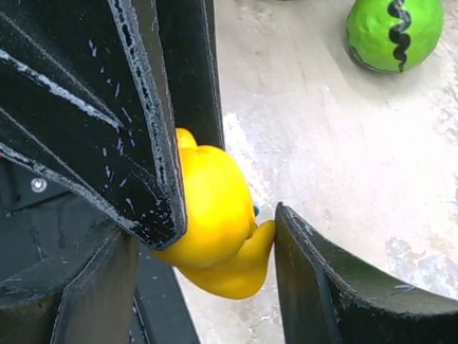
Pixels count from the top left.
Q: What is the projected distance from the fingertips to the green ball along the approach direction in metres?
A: Along where the gripper points, the separation between its tips and the green ball is 0.234 meters.
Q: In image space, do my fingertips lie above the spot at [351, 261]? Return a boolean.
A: True.
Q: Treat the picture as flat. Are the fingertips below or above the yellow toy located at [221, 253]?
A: In the picture, the fingertips are above the yellow toy located at [221, 253].
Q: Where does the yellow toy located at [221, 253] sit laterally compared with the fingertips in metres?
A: The TCP must translate sideways to align with the yellow toy, by 0.005 meters to the right.
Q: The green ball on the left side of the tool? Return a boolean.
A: false
